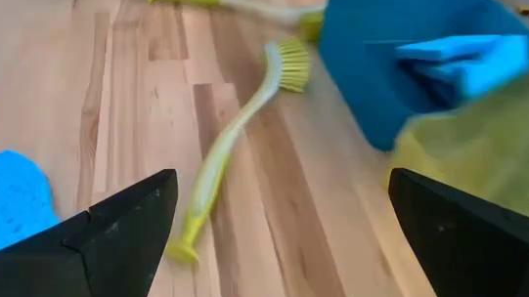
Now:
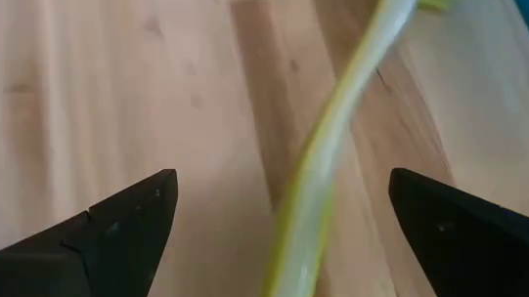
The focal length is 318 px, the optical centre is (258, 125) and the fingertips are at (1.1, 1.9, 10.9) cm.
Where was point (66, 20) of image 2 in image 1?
[114, 86]
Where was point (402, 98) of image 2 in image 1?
[276, 129]
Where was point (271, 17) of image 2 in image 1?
[212, 92]
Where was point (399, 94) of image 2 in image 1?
[274, 127]
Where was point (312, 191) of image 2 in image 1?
[218, 155]
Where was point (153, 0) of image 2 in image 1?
[157, 80]
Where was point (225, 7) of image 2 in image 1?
[190, 87]
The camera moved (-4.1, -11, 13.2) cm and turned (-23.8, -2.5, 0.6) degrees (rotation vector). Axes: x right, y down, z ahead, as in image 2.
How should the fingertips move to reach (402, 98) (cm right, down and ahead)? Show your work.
In image 1: (276, 129)
Lens distortion: small
Without the rotation = (276, 129) rotated by (23.8, 2.5, -0.6) degrees = (292, -11)
Shift in x = 292 - 402 = -110 px
Pixels from centre = 292 - 258 = 34 px
Depth = (focal length · move right - pixels from centre · move ahead) / shift = (318 · (-4.1) - 34 · 13.2) / (-110) = (-1303.8 - 448.8) / (-110) = -1752.6 / (-110) = 15.9 cm
Right of the camera = (x - centre x) · depth / focal length = (402 - 258) · 15.9 / 318 = 7.2 cm
Down from the camera = (y - centre y) · depth / focal length = (98 - 125) · 15.9 / 318 = -1.4 cm
Offset = (right, down, depth) - fingertips = (7.2, -1.4, 15.9) - (1.1, 1.9, 10.9) = (6.1, -3.3, 5.0) cm
Would the fingertips close on that exact spot? no
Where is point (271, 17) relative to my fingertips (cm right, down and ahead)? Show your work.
In image 1: (212, 92)
Lens distortion: small
Without the rotation = (212, 92) rotated by (23.8, 2.5, -0.6) degrees = (220, -55)
Shift in y = -55 - 17 = -72 px
Pixels from centre = -55 - 125 = -180 px
Depth = (focal length · move down - pixels from centre · move ahead) / shift = (318 · (-11) - (-180) · 13.2) / (-72) = (-3498 - (-2376)) / (-72) = -1122 / (-72) = 15.6 cm
Right of the camera = (x - centre x) · depth / focal length = (271 - 258) · 15.6 / 318 = 0.6 cm
Down from the camera = (y - centre y) · depth / focal length = (17 - 125) · 15.6 / 318 = -5.3 cm
Offset = (right, down, depth) - fingertips = (0.6, -5.3, 15.6) - (1.1, 1.9, 10.9) = (-0.5, -7.2, 4.7) cm
Would the fingertips close on that exact spot? no
